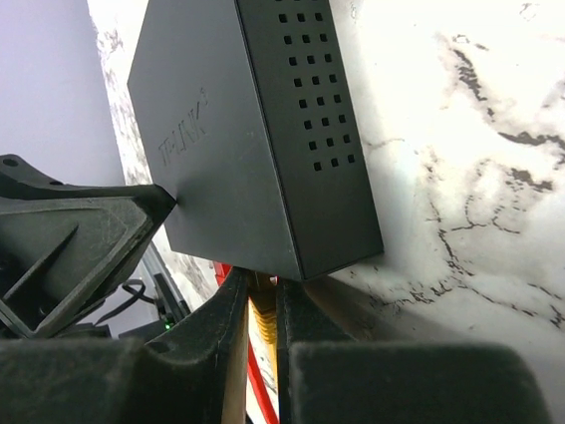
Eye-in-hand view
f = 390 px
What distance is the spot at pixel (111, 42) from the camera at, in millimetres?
392 mm, roughly.
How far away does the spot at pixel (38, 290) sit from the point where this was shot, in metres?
Maybe 0.182 m.
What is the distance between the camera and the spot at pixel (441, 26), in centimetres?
It's about 7.2 cm away.
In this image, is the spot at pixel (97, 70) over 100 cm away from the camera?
Nope
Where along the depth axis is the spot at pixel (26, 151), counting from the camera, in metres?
I'd estimate 0.536 m.
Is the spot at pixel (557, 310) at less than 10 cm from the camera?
Yep
